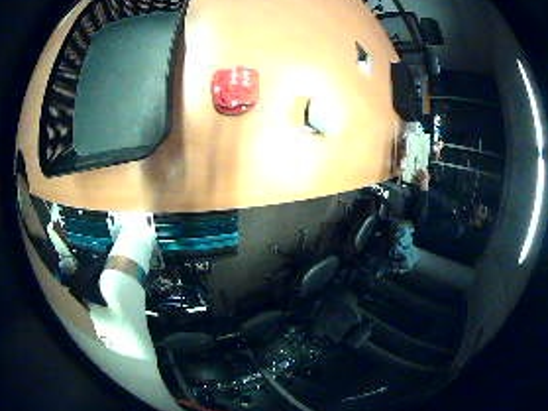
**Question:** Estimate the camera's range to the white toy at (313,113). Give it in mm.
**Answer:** About 367mm

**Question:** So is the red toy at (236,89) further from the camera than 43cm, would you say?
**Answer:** No

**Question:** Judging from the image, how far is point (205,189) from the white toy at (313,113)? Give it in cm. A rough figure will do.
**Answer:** About 37cm

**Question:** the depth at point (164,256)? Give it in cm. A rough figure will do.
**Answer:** About 37cm

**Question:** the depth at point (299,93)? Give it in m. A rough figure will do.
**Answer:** About 0.35m

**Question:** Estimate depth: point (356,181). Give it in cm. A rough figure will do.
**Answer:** About 69cm

